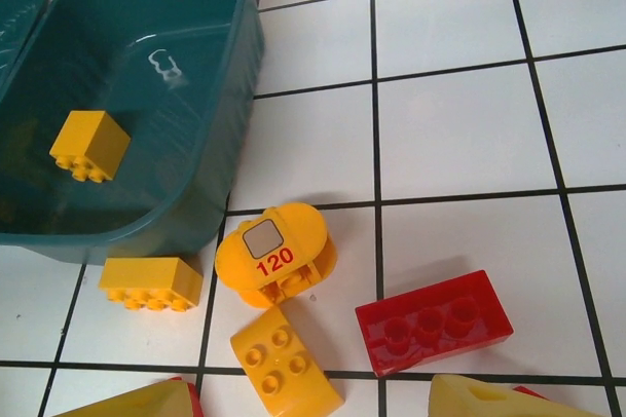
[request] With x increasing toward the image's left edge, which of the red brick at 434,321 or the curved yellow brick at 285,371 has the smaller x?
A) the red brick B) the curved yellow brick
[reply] A) the red brick
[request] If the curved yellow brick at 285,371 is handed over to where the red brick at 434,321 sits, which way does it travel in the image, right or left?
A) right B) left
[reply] A) right
